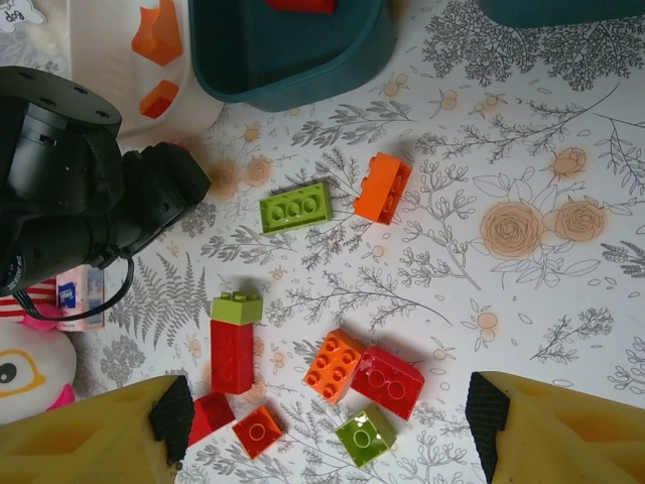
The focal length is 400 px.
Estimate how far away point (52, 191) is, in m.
0.205
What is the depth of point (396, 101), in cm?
31.1
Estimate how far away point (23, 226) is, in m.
0.214
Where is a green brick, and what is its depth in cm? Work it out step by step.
Position in the image: (303, 207)
Opposite edges: (291, 192), (300, 227)
Size in pixels = sqrt((300 - 291)**2 + (227 - 192)**2) = 36 px
Physical size ~ 3.2 cm
Depth = focal length * physical size / size in pixels = 400 * 3.2 / 36 = 35.6 cm
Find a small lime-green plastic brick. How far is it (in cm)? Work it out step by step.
Position in the image: (238, 308)
Opposite edges: (212, 306), (262, 311)
Size in pixels = sqrt((262 - 212)**2 + (311 - 306)**2) = 50 px
Physical size ~ 4.4 cm
Depth = focal length * physical size / size in pixels = 400 * 4.4 / 50 = 35.2 cm
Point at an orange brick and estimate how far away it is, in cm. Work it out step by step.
Position in the image: (337, 360)
Opposite edges: (320, 394), (350, 337)
Size in pixels = sqrt((350 - 320)**2 + (394 - 337)**2) = 64 px
Physical size ~ 4.9 cm
Depth = focal length * physical size / size in pixels = 400 * 4.9 / 64 = 30.6 cm
